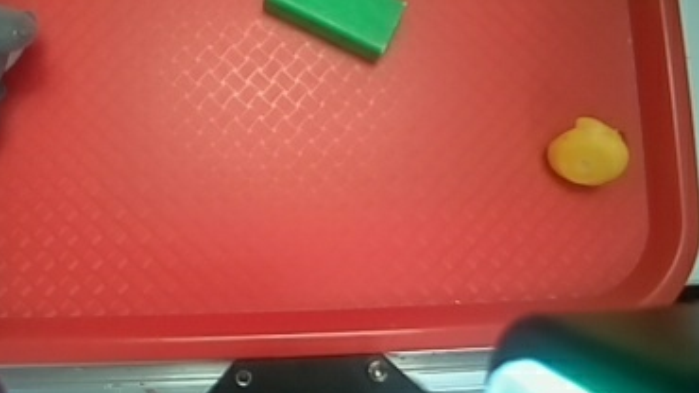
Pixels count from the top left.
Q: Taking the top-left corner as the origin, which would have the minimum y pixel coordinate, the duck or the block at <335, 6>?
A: the block
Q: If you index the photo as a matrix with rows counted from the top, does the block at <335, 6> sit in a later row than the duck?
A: no
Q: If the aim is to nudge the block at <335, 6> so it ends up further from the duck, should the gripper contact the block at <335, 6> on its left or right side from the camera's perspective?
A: right
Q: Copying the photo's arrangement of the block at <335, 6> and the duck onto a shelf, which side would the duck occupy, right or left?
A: right
